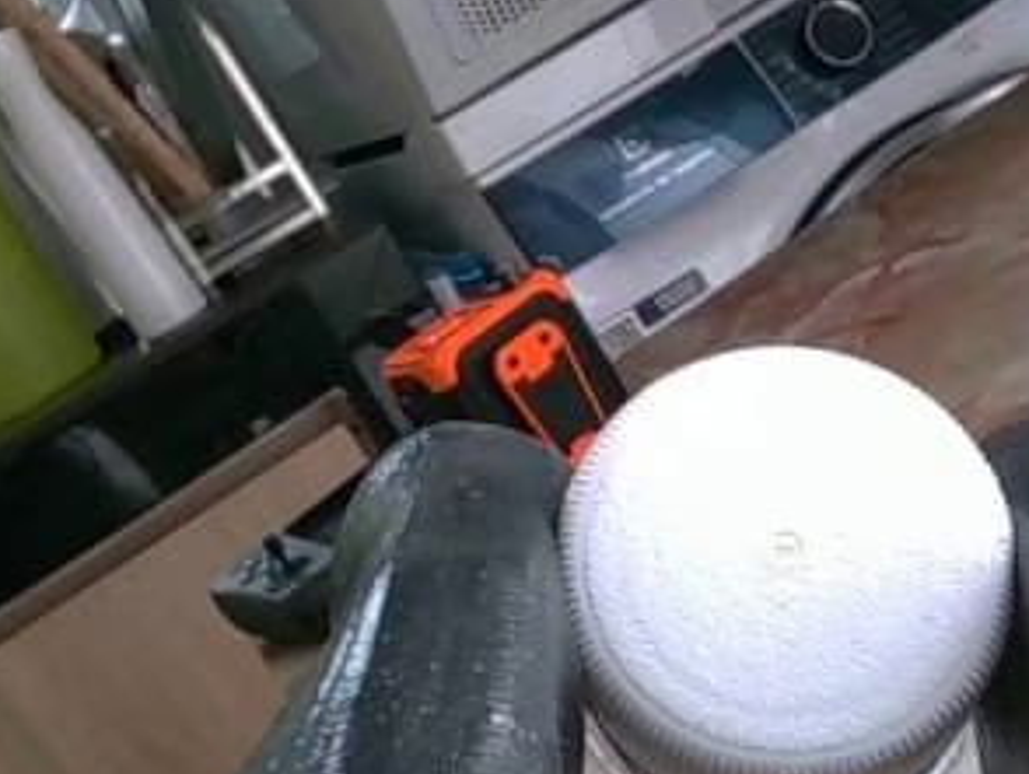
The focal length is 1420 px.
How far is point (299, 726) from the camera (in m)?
0.069
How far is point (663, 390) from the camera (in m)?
0.093
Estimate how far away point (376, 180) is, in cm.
104.0
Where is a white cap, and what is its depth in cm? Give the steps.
Pixel: (782, 523)
Edge pixels: (568, 591), (1009, 591)
Size in pixels = 1009 - 568 = 441 px
Real size: about 2.7 cm
Distance from the camera = focal length * real size / size in pixels = 1420 * 2.7 / 441 = 8.7 cm
